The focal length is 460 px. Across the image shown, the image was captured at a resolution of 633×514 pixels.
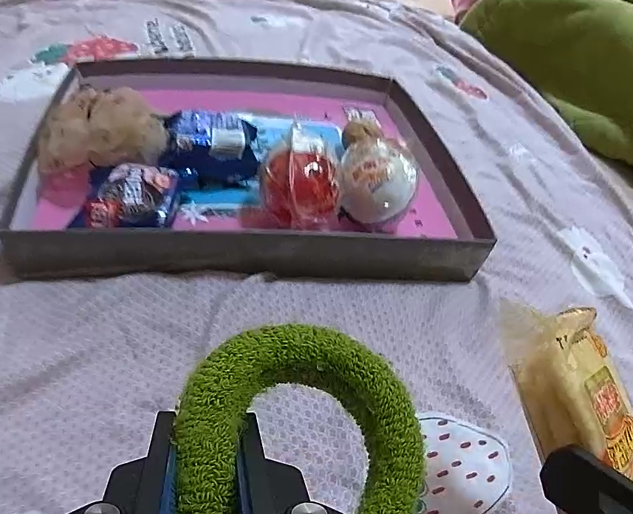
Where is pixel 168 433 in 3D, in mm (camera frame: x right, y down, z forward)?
(-34, 41, 97)

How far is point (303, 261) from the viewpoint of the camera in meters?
0.255

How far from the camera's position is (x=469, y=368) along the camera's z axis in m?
0.235

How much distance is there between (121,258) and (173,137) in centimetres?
9.2

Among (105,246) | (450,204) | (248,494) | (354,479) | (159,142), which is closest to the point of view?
(248,494)

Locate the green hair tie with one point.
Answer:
[296,430]

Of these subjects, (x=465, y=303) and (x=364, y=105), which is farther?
(x=364, y=105)

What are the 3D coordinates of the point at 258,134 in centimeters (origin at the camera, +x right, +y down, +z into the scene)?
(-4.3, -9.8, 35.3)

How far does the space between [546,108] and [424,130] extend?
0.929ft

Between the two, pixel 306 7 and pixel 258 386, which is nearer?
pixel 258 386

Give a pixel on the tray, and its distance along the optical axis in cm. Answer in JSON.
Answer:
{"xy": [248, 251], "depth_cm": 24.3}

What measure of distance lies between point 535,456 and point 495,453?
0.027 meters

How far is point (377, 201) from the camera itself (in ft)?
0.880

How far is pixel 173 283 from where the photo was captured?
0.234 meters

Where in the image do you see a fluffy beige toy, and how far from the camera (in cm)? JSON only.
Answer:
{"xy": [100, 131], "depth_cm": 24.8}

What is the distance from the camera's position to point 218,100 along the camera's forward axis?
379 millimetres

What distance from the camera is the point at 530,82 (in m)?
0.662

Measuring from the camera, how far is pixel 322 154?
0.856 ft

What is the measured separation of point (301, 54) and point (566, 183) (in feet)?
1.062

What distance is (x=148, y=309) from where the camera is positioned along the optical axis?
219 mm
